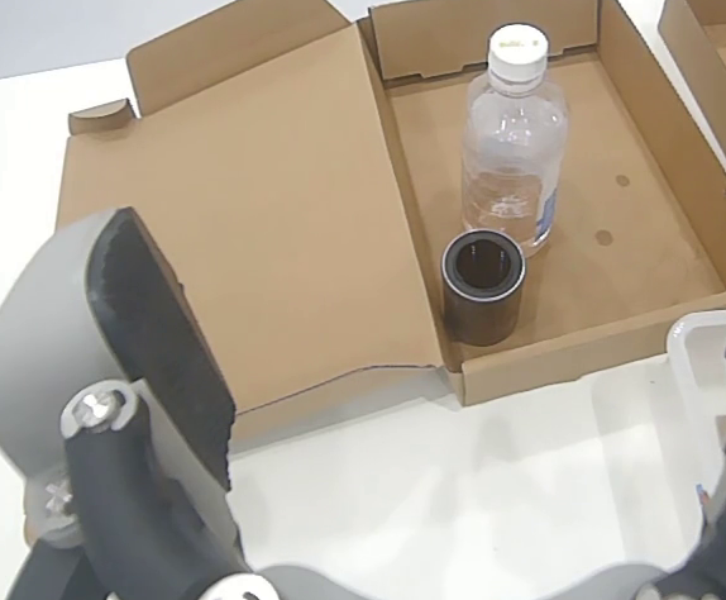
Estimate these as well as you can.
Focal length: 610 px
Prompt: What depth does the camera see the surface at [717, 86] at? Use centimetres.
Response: 42.6 centimetres

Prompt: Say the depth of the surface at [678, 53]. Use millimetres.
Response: 489 millimetres

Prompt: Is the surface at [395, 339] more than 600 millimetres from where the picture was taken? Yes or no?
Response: no

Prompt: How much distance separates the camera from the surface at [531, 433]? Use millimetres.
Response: 384 millimetres

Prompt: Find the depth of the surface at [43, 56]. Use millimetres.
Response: 1940 millimetres

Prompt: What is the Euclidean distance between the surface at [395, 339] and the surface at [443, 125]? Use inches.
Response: 8.9 inches

